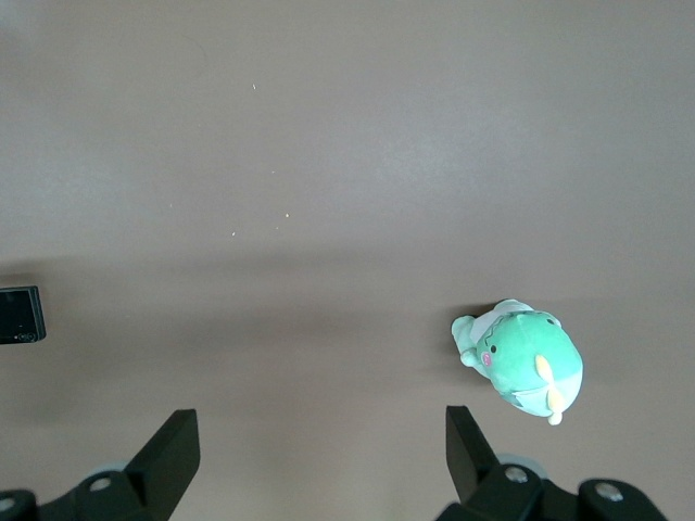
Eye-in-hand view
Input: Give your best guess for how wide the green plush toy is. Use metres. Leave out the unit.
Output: 0.100
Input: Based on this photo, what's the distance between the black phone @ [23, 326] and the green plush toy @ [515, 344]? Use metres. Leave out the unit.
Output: 0.682
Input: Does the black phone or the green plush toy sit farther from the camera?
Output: black phone
